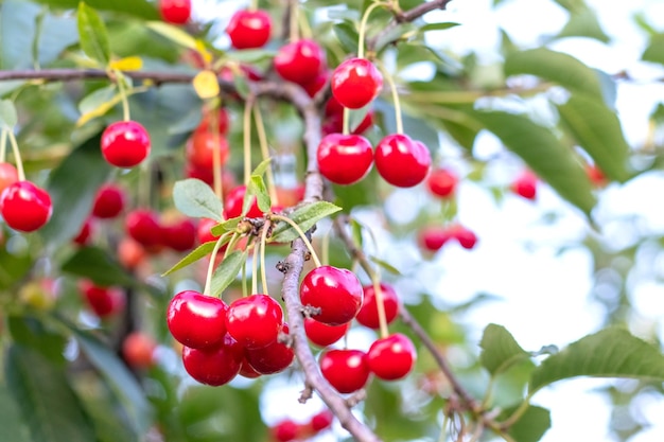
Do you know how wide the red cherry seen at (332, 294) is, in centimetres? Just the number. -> 1.8
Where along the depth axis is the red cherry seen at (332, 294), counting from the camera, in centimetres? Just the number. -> 36.6
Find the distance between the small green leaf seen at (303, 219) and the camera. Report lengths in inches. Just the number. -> 14.7
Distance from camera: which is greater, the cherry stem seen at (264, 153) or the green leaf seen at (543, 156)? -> green leaf
